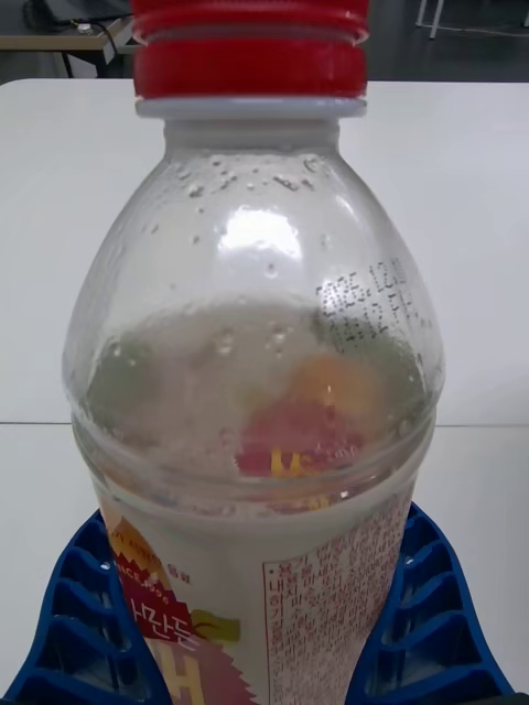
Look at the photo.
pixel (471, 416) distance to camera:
25.2 cm
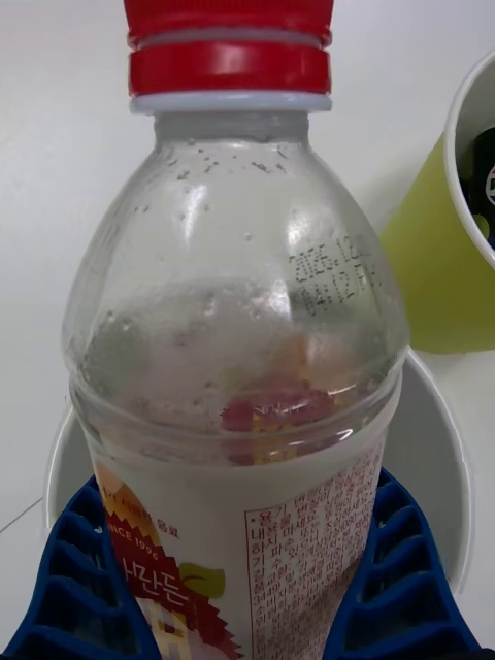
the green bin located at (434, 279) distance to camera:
30.5 cm
